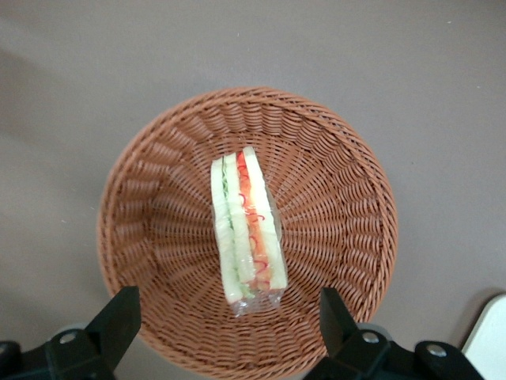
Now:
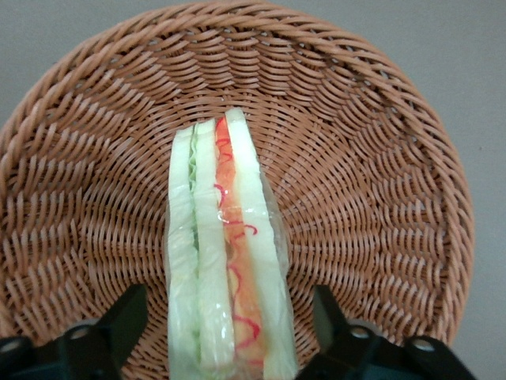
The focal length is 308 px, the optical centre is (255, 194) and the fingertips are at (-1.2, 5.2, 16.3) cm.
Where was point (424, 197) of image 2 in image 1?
[368, 197]
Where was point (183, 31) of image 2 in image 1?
[218, 105]
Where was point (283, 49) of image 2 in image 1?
[276, 111]
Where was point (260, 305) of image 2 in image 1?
[267, 254]
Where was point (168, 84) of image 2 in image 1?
[206, 132]
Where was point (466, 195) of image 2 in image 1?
[390, 196]
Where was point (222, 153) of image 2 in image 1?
[242, 175]
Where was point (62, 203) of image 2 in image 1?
[141, 208]
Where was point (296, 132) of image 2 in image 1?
[287, 158]
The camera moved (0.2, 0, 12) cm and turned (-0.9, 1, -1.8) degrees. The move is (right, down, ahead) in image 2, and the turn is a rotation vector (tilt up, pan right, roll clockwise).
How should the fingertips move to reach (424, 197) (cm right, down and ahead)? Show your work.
Same point in image 1: (368, 197)
Lens distortion: small
With the camera's turn undone = (368, 197) rotated by (0.9, -1, 1.8) degrees = (362, 196)
Disparity in x = 362 - 424 = -62 px
Pixels from centre = 362 - 255 = 107 px
Depth = (focal length · move right - pixels from centre · move ahead) / disparity = (308 · 0.2 - 107 · 12) / (-62) = (61.6 - 1284) / (-62) = -1222.4 / (-62) = 19.7 cm
Right of the camera ≈ 11.0 cm
Down from the camera ≈ 0.2 cm
Offset = (right, down, depth) - fingertips = (11.0, 0.2, 19.7) - (-1.2, 5.2, 16.3) = (12.2, -5.0, 3.4) cm
Between the fingers? no
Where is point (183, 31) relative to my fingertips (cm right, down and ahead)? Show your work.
Same point in image 1: (218, 105)
Lens distortion: small
With the camera's turn undone = (218, 105) rotated by (0.9, -1, 1.8) degrees = (215, 98)
Disparity in y = 98 - 31 = 67 px
Pixels from centre = 98 - 194 = -96 px
Depth = (focal length · move down - pixels from centre · move ahead) / disparity = (308 · 0 - (-96) · 12) / 67 = (0 - (-1152)) / 67 = 1152 / 67 = 17.2 cm
Right of the camera = (x - centre x) · depth / focal length = (183 - 255) · 17.2 / 308 = -4.0 cm
Down from the camera = (y - centre y) · depth / focal length = (31 - 194) · 17.2 / 308 = -9.1 cm
Offset = (right, down, depth) - fingertips = (-4.0, -9.1, 17.2) - (-1.2, 5.2, 16.3) = (-2.8, -14.3, 0.9) cm
Between the fingers? no
